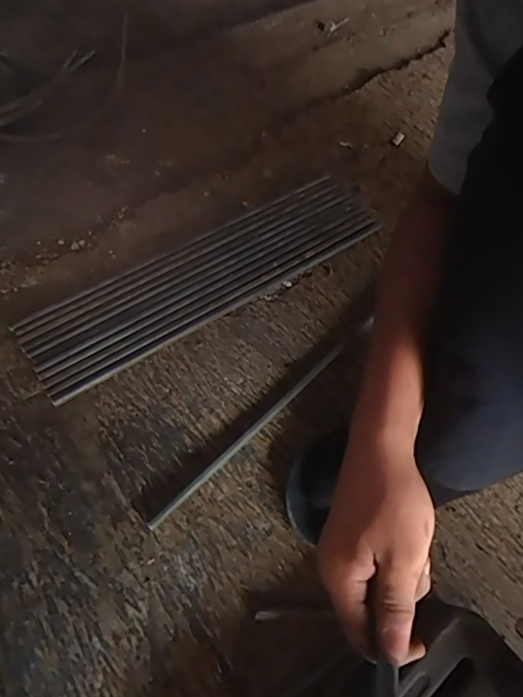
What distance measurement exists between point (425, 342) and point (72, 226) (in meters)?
0.551

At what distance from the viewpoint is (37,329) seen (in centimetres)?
56.5

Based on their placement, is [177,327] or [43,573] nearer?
[43,573]

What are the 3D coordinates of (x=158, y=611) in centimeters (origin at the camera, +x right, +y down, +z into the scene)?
(-9.4, 24.2, 43.1)

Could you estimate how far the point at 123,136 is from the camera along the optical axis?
34.52 inches

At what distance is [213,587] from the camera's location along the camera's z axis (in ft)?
1.453

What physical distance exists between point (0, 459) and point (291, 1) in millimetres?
1115

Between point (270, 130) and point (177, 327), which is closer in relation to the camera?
point (177, 327)

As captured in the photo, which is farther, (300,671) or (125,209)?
(125,209)

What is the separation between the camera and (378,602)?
270mm

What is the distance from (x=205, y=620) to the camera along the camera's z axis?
0.429m

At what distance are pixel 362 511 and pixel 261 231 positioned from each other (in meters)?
0.466

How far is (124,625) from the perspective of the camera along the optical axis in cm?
42.5

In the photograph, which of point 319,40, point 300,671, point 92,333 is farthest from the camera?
point 319,40

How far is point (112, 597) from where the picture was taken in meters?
0.435

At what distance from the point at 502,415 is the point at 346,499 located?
0.106m

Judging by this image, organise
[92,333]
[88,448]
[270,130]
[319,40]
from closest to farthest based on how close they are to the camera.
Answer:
[88,448] < [92,333] < [270,130] < [319,40]

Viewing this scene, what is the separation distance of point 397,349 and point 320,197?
1.463ft

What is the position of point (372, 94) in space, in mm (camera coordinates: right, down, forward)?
(204, -469, 866)

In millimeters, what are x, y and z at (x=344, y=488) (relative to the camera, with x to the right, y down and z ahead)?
(53, 90, 302)

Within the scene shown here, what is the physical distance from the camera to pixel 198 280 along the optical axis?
2.009 feet

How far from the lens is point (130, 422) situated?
523 mm

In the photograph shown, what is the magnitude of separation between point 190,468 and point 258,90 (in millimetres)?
671
